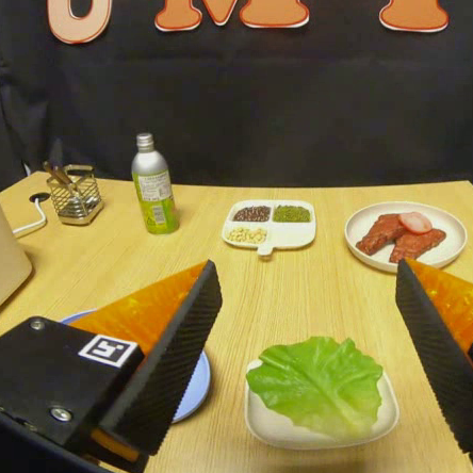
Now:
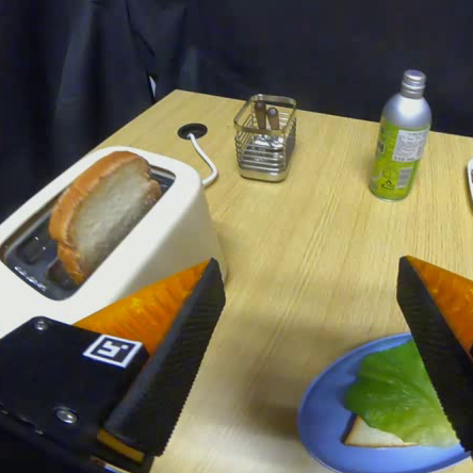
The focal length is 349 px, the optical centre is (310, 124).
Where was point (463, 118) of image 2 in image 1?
[257, 173]
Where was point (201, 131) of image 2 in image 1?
[45, 197]
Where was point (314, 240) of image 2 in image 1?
[94, 262]
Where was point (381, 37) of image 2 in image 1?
[175, 114]
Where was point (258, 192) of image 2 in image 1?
[71, 231]
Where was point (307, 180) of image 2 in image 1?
[106, 223]
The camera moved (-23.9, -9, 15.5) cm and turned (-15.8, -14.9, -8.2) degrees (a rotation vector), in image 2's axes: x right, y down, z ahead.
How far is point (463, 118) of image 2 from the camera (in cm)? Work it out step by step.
Match in image 1: (257, 173)
Lens distortion: too large to triangulate
Estimated depth ≈ 69.3 cm
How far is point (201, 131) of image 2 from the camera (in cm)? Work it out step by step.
Match in image 1: (45, 197)
Lens distortion: too large to triangulate
Estimated depth ≈ 61.8 cm
